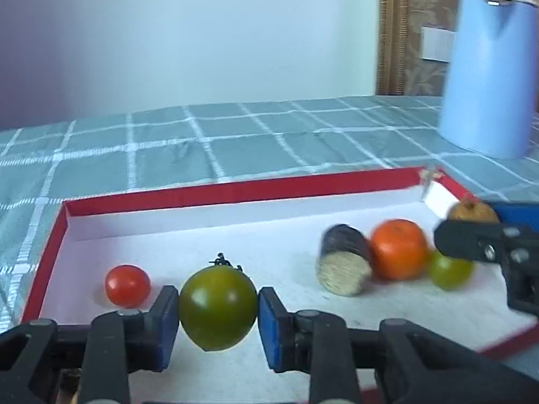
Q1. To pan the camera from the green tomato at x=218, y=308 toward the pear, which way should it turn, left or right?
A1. right

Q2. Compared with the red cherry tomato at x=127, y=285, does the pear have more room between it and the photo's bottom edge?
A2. yes

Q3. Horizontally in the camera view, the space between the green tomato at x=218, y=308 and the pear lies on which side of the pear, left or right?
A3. left

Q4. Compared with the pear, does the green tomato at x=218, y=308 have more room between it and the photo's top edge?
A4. yes

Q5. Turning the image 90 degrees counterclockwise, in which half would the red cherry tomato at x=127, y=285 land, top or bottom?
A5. bottom

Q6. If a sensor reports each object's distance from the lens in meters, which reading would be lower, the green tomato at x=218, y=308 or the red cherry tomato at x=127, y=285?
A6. the green tomato

